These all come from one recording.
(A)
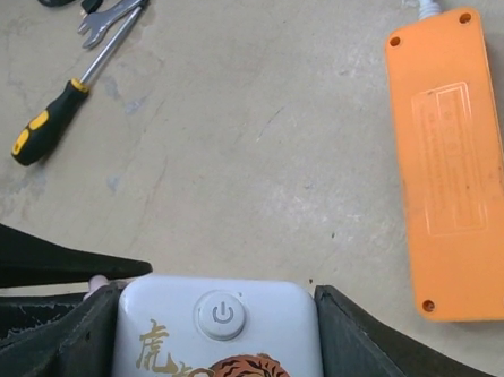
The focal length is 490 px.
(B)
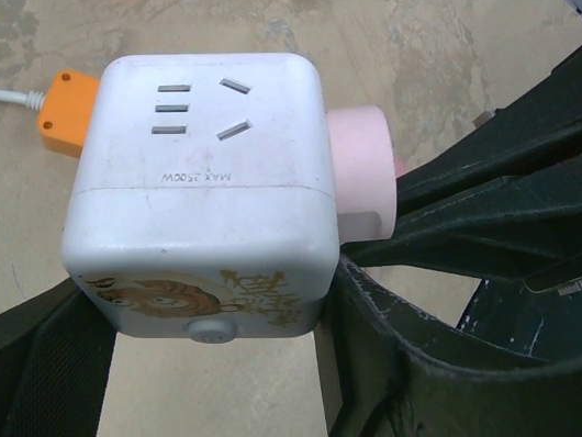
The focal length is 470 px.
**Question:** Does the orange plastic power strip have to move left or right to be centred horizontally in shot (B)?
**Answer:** Right.

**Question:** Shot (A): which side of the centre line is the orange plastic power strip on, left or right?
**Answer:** Right.

